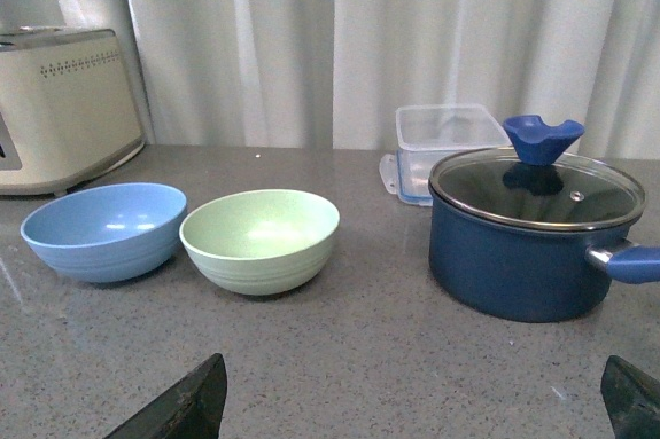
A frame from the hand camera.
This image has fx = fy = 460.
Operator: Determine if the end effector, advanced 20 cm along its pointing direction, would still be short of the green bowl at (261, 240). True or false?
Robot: true
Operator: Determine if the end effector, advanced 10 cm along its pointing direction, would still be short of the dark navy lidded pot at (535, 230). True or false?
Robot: true
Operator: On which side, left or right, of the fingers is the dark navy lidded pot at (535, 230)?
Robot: right
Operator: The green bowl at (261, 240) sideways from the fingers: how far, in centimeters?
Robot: 11.4 cm to the left
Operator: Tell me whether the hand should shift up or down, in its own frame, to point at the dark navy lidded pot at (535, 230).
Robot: down
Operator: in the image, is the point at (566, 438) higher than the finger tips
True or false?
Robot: false
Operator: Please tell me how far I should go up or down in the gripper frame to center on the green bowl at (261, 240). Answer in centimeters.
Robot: 13.4 cm down
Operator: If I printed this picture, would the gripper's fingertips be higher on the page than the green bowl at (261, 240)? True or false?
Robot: false
